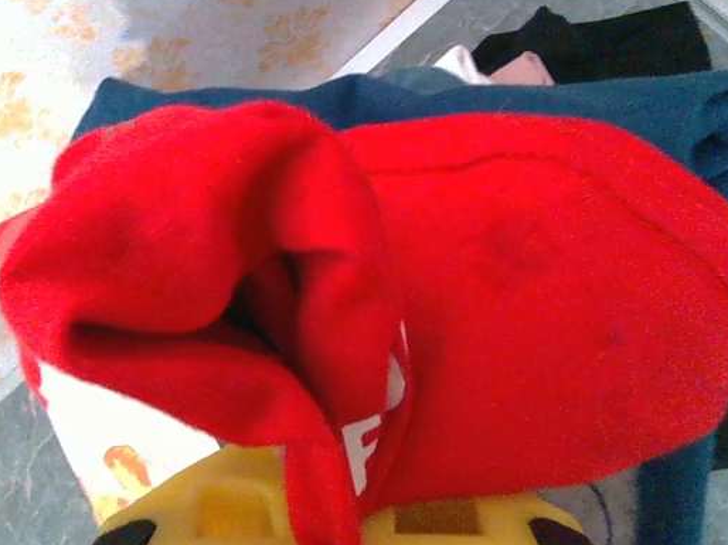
(1) Give the depth of point (180, 68) relative to the camera. (in cm)
Solution: 33 centimetres
(2) Give the depth of point (519, 305) relative to the camera. (in cm)
Solution: 8 centimetres
(3) Give the depth of point (479, 3) relative to the camera. (in cm)
Solution: 35 centimetres
